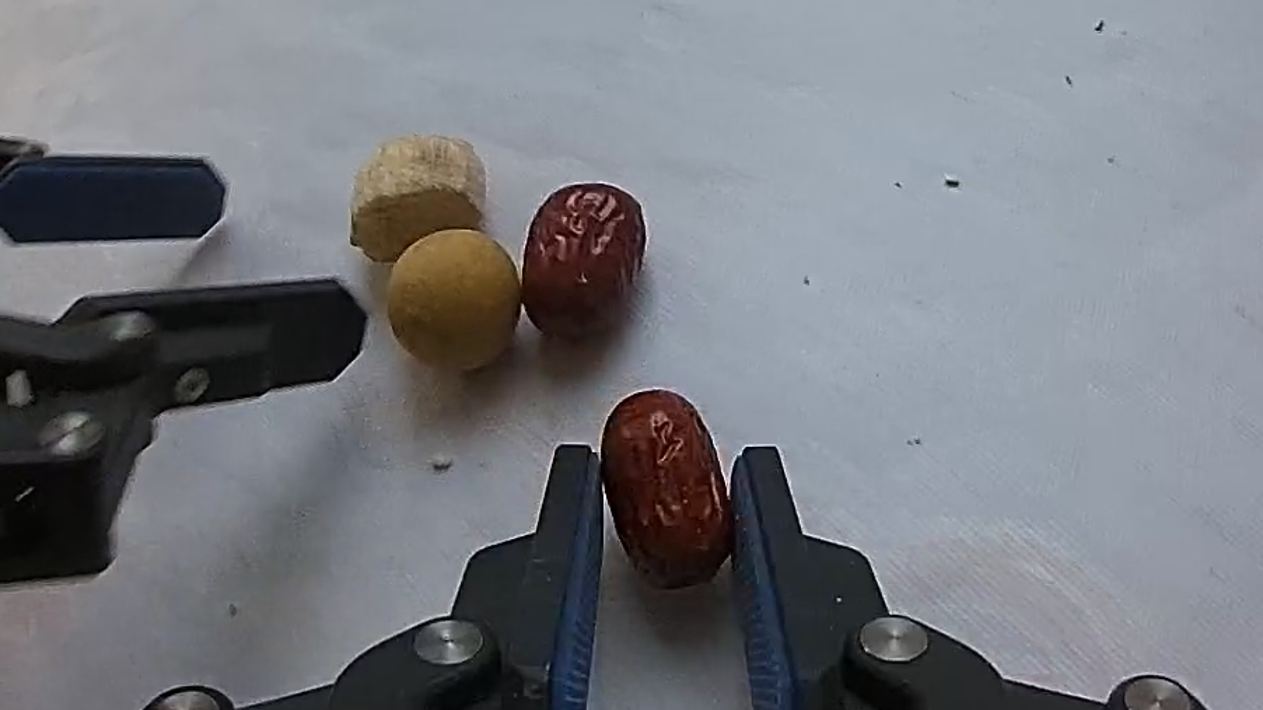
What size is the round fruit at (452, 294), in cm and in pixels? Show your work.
Physical size ≈ 2.4 cm
Edges: (452, 228), (452, 371)
Apparent size = 371 - 228 = 143 px
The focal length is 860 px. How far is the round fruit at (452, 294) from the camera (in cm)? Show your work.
Distance from the camera = focal length · physical size / apparent size = 860 · 2.4 / 143 = 14.4 cm
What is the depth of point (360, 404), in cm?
15.6
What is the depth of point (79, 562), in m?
0.080
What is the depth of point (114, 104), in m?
0.233
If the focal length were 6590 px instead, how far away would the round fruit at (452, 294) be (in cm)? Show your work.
Distance from the camera = focal length · physical size / apparent size = 6590 · 2.4 / 143 = 110.6 cm
